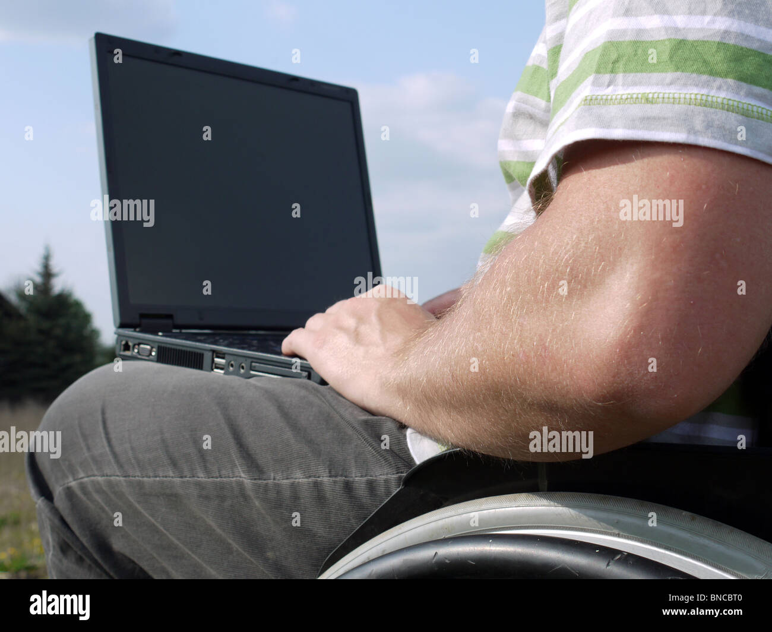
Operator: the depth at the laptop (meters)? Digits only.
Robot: 0.757
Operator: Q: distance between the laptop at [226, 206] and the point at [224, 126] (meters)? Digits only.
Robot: 0.076
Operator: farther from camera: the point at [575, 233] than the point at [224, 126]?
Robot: no
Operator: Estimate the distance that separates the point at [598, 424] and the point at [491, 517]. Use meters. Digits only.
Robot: 0.067
